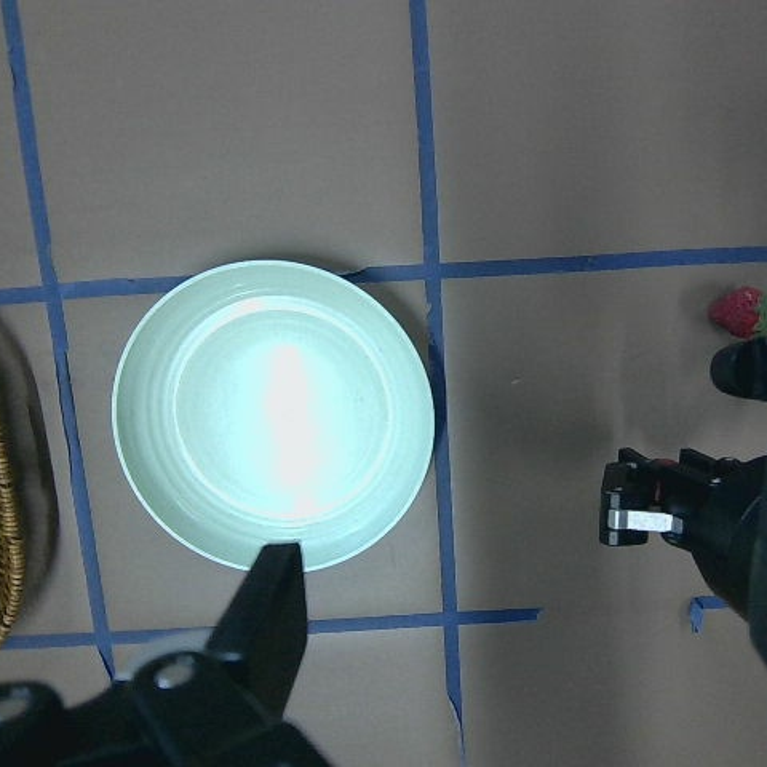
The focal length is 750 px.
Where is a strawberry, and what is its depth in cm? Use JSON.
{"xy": [742, 310], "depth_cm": 45.2}
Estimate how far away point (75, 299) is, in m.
0.466
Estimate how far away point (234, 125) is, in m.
0.449
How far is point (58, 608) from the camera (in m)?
0.505
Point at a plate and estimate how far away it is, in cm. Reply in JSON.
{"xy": [274, 416], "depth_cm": 47.8}
